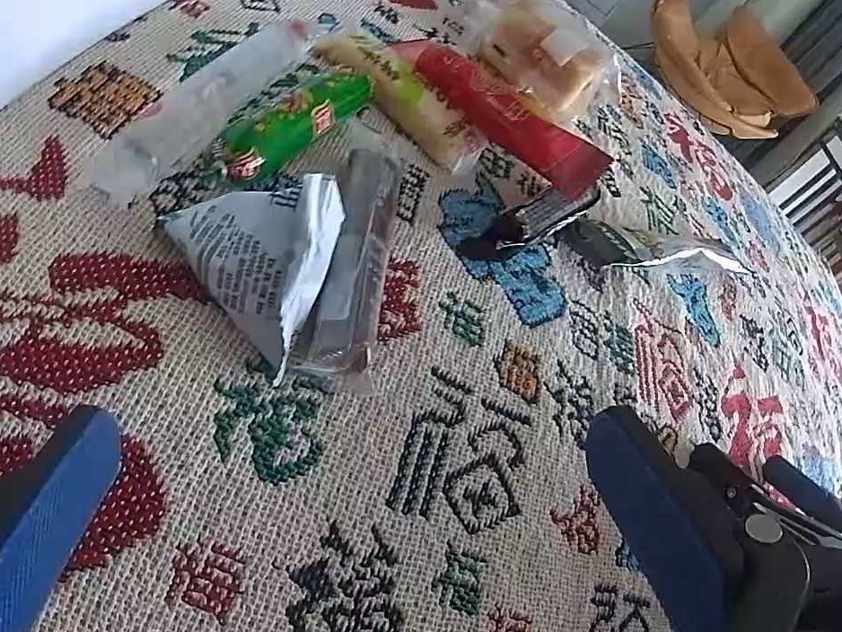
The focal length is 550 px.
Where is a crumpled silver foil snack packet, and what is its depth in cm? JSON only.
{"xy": [264, 262], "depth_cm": 14.7}
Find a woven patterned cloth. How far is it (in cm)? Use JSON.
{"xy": [433, 531], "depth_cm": 15.2}
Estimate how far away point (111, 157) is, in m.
0.160
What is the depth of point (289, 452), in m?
0.148
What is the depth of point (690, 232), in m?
0.371
